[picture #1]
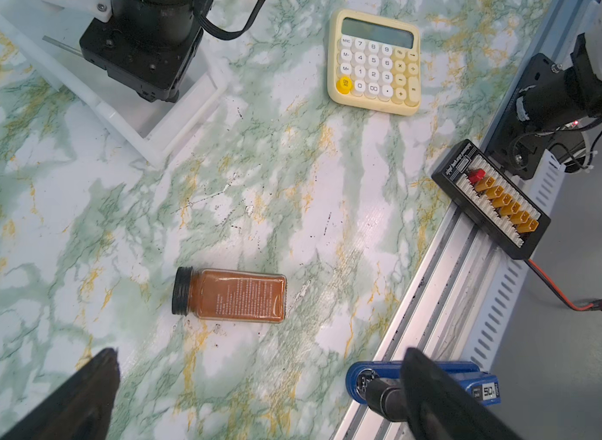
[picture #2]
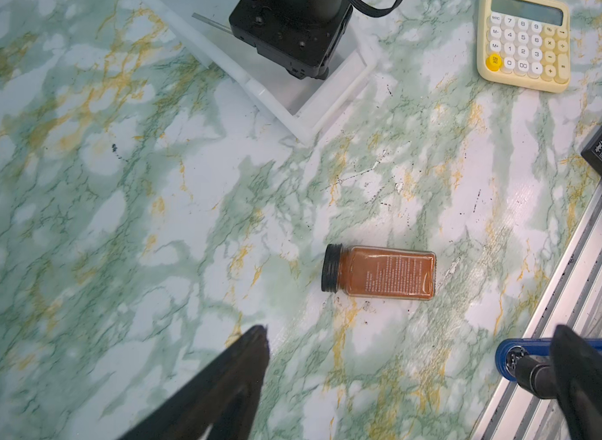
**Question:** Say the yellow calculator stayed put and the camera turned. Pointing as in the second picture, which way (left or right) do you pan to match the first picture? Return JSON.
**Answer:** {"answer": "right"}

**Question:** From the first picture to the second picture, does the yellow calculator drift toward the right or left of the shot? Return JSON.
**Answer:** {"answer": "right"}

